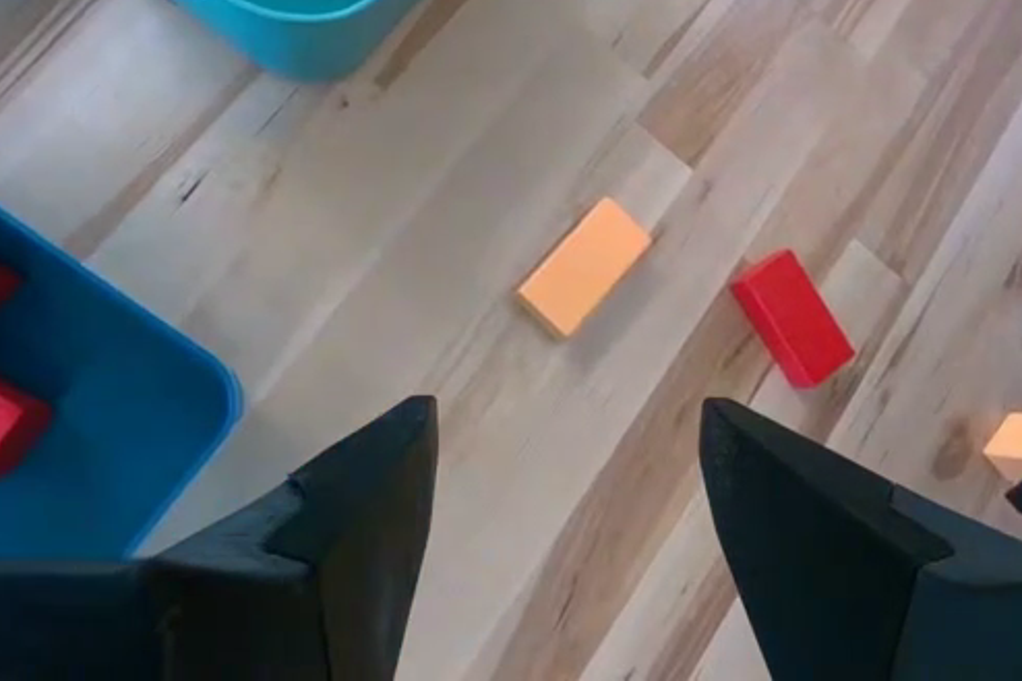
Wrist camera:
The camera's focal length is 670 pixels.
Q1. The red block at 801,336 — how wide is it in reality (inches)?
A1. 1.3 in.

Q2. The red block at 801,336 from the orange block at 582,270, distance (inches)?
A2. 4.3 in.

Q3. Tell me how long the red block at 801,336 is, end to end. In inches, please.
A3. 2.4 in.

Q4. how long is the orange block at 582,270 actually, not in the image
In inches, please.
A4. 2.4 in.

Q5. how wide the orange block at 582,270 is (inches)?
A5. 1.2 in.

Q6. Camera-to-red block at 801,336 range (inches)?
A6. 12.2 in.

